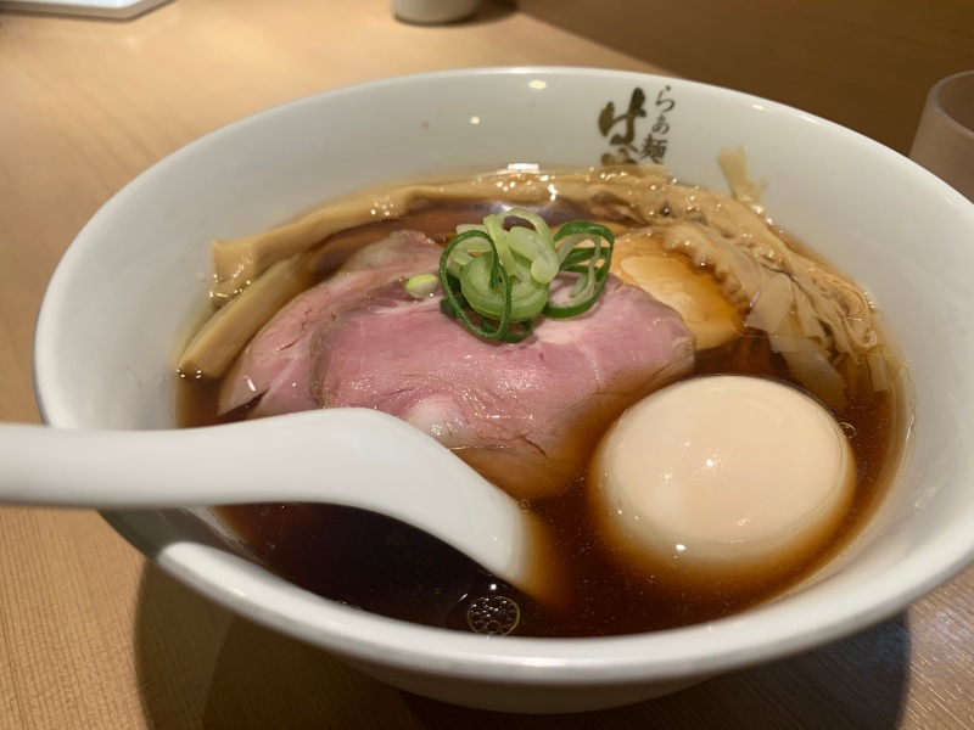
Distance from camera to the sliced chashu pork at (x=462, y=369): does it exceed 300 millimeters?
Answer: No.
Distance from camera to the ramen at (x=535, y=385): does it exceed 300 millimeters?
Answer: No.
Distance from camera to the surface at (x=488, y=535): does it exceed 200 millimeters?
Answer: No.
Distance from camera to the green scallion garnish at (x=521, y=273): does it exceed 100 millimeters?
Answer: Yes.
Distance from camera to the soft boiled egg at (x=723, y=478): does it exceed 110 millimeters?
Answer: Yes.
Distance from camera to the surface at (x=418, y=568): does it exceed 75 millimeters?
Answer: Yes.
